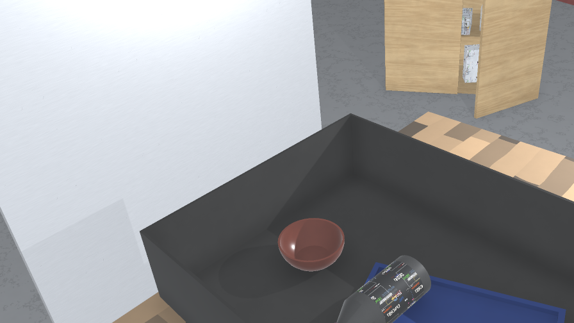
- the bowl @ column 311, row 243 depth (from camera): 34.1 inches
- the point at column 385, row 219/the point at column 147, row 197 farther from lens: the point at column 147, row 197
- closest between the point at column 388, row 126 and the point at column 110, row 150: the point at column 110, row 150
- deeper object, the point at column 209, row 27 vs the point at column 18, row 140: the point at column 209, row 27
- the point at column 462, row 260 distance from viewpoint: 32.0 inches
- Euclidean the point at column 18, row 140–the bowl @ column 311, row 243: 20.0 inches
